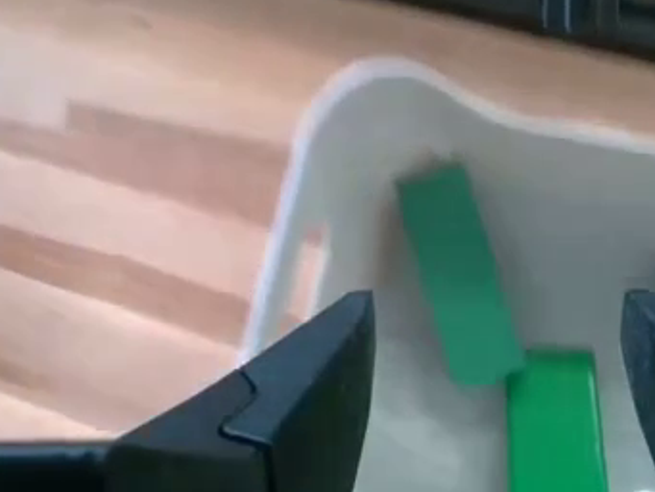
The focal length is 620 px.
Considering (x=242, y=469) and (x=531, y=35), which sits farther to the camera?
(x=531, y=35)

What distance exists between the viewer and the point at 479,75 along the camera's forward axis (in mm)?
230

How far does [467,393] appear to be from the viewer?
21.7 cm

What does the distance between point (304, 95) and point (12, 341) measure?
0.150 m

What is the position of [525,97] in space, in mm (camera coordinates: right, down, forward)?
(74, -56, 224)

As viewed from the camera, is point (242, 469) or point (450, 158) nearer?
point (242, 469)

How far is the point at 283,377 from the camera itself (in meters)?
0.076

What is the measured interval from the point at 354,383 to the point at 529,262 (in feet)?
0.461

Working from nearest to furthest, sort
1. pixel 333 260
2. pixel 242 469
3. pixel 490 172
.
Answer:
pixel 242 469
pixel 333 260
pixel 490 172

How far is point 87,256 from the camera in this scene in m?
0.267

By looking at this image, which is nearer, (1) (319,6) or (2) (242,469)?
(2) (242,469)

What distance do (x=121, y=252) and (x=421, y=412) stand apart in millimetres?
132

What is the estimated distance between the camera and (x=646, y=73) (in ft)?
0.694

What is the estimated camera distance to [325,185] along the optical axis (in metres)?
0.172

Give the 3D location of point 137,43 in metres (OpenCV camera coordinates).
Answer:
(-0.077, -0.084, 0.272)

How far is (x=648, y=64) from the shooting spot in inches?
8.33

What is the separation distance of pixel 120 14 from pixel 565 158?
0.198 metres

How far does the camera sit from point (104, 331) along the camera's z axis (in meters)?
0.262

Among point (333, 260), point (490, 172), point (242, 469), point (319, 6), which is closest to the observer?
point (242, 469)

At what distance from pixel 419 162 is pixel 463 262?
3.8cm

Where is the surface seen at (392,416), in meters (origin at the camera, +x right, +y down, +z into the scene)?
(0.024, 0.060, 0.224)

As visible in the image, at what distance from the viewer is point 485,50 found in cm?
23.0

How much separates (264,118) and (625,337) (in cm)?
18.4
